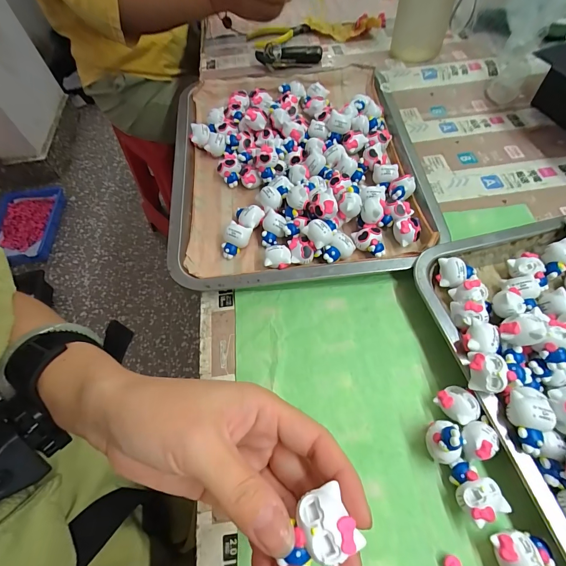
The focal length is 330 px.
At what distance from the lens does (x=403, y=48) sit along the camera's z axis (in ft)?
1.49

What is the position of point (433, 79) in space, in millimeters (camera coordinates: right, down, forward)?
(205, -275, 446)

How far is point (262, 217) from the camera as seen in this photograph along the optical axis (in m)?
0.33

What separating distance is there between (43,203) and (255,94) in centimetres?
154.9

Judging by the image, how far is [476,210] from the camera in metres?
0.34

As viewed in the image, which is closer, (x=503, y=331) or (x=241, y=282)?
(x=503, y=331)

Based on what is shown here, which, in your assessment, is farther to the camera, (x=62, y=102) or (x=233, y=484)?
(x=62, y=102)

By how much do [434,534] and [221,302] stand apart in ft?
0.74

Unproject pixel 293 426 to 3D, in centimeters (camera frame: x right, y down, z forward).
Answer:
(0.5, 6.9, 15.7)

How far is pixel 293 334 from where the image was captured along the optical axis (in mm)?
280

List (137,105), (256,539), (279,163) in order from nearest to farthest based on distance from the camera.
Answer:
1. (256,539)
2. (279,163)
3. (137,105)

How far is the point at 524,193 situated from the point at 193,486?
1.326 feet

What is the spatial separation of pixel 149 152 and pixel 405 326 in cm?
92.9

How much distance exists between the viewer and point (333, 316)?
28.6 cm

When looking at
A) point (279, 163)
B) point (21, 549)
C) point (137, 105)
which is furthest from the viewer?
point (137, 105)

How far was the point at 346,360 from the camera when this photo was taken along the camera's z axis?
26.5 centimetres

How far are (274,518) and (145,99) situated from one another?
2.882ft

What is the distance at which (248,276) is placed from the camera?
0.29 m

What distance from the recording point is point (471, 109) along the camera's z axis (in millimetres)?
430

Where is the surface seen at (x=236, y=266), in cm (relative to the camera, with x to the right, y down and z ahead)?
(-4.6, -1.6, 31.9)

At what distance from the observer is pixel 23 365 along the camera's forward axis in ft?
0.68

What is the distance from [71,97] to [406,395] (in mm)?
2700

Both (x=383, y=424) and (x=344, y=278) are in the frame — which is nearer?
(x=383, y=424)
